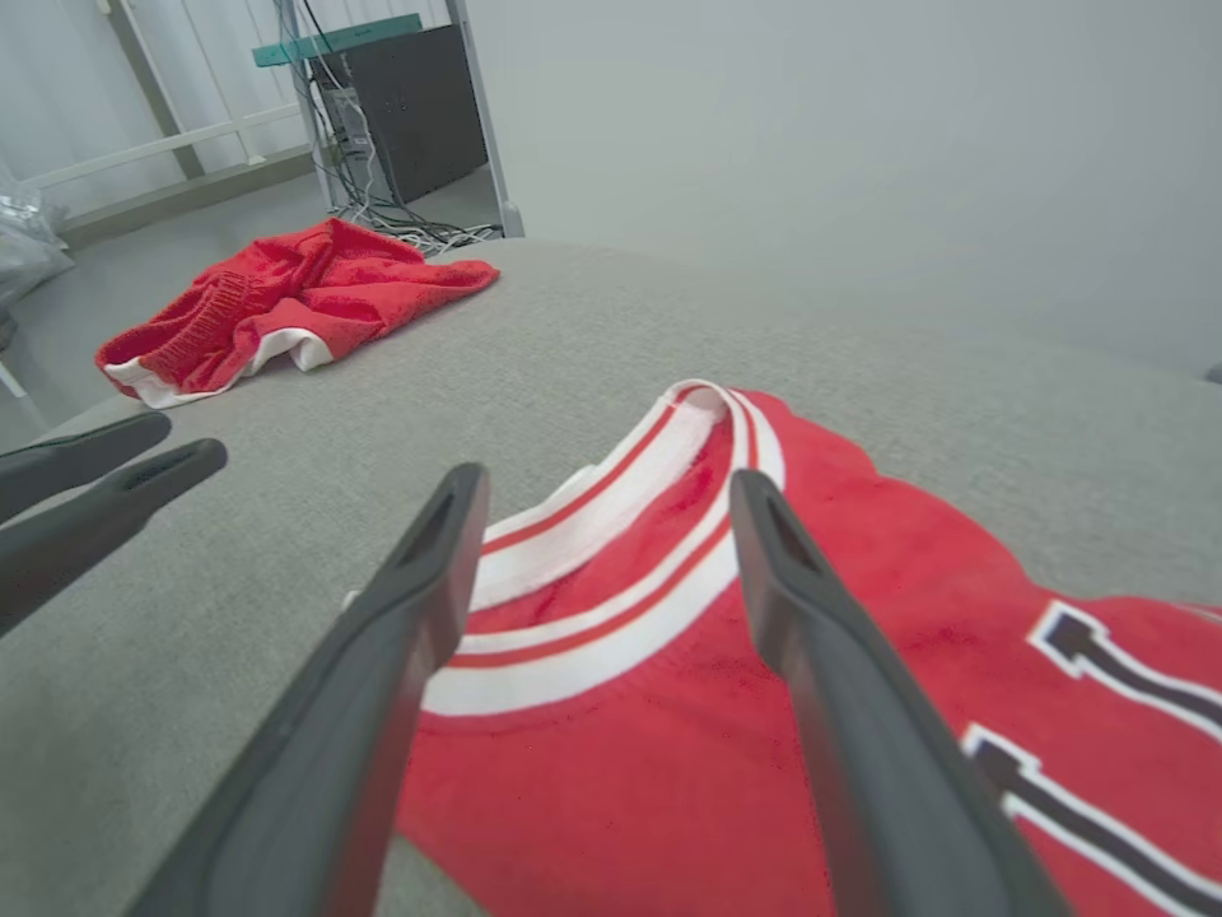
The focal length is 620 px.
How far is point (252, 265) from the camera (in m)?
0.435
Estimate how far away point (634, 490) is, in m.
0.196
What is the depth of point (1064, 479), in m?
0.220
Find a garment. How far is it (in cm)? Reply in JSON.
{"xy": [329, 284], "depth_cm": 41.7}
